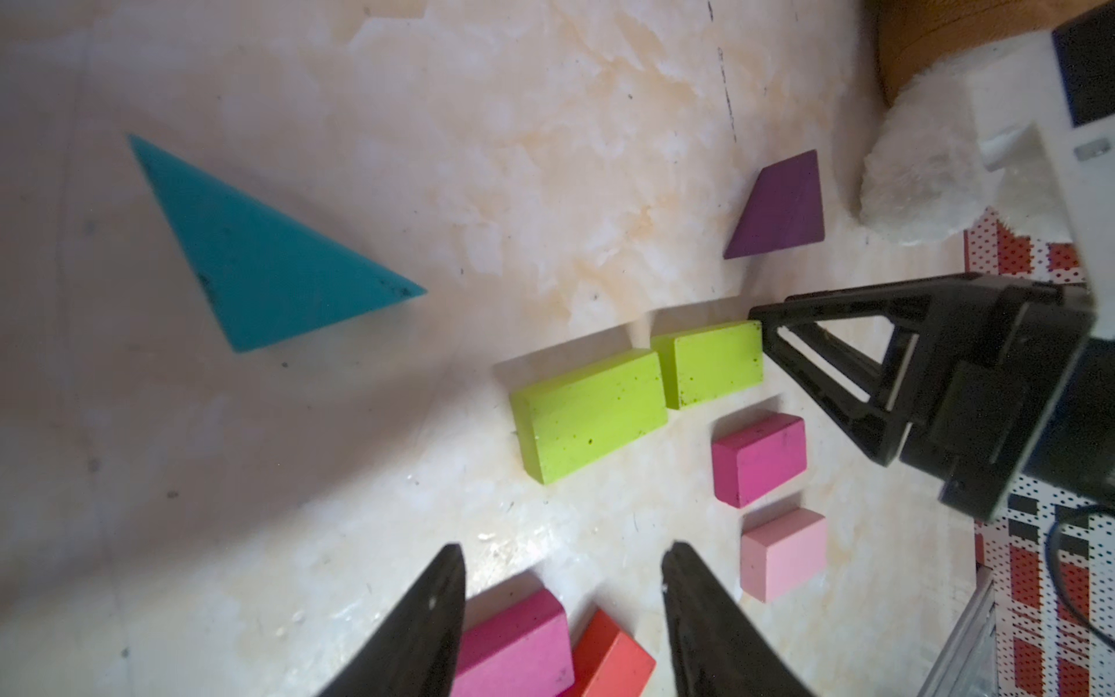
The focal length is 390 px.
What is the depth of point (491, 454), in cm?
13.8
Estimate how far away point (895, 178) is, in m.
0.237
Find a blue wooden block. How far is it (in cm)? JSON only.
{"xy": [284, 281], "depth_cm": 8.2}
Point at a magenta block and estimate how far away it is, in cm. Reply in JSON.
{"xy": [761, 456], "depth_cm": 19.5}
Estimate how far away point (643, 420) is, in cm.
15.4
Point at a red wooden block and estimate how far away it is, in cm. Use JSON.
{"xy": [613, 666], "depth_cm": 15.1}
